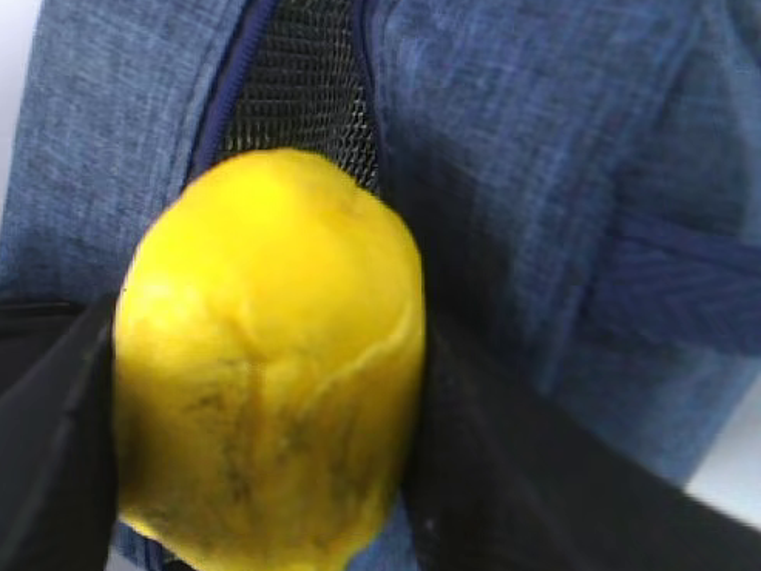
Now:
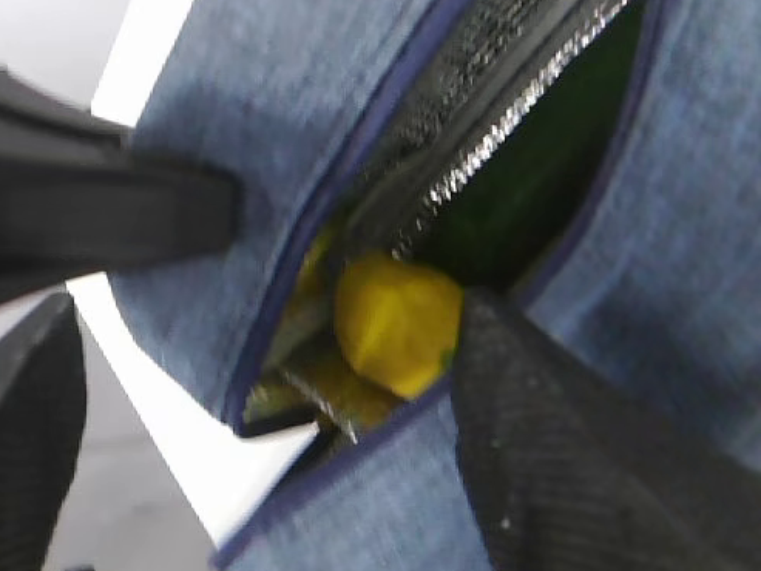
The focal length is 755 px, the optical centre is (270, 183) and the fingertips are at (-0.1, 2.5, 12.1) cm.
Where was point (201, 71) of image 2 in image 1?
[32, 217]
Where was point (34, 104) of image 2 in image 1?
out of view
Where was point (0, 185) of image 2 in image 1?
out of view
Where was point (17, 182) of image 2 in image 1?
out of view
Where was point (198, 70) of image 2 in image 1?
[30, 216]
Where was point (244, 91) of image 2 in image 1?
[73, 229]
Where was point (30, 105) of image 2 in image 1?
out of view
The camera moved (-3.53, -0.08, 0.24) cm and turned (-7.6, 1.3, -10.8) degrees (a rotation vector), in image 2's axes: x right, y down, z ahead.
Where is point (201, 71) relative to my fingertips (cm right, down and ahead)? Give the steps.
Same point in image 1: (32, 217)
Lens distortion: small
Corrected for the turn = (32, 217) rotated by (7.6, -1.3, 10.8) degrees = (19, 70)
Parallax in x = 19 − 201 = -182 px
Pixels from centre = 19 − 270 = -251 px
Depth = (focal length × move right − pixels from centre × move ahead) ÷ parallax = (755 × (-3.53) − (-251) × 0.24) ÷ (-182) = (-2665.15 − (-60.24)) ÷ (-182) = -2604.91 ÷ (-182) = 14.3 cm
Right of the camera = (x − centre x) × depth ÷ focal length = (201 − 270) × 14.3 ÷ 755 = -1.3 cm
Down from the camera = (y − centre y) × depth ÷ focal length = (71 − 183) × 14.3 ÷ 755 = -2.1 cm
Offset = (right, down, depth) − fingertips = (-1.3, -2.1, 14.3) − (-0.1, 2.5, 12.1) = (-1.2, -4.6, 2.2) cm
Is that point where the fingertips would close? no
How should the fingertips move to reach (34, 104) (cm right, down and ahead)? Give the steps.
Same point in image 1: out of view, so can't triangulate
Depth by eye ≈ 17.2 cm
Right of the camera = (x − centre x) × depth ÷ focal length = (34 − 270) × 17.2 ÷ 755 = -5.4 cm
Down from the camera = (y − centre y) × depth ÷ focal length = (104 − 183) × 17.2 ÷ 755 = -1.8 cm
Offset = (right, down, depth) − fingertips = (-5.4, -1.8, 17.2) − (-0.1, 2.5, 12.1) = (-5.3, -4.3, 5.1) cm
Is that point where the fingertips would close? no
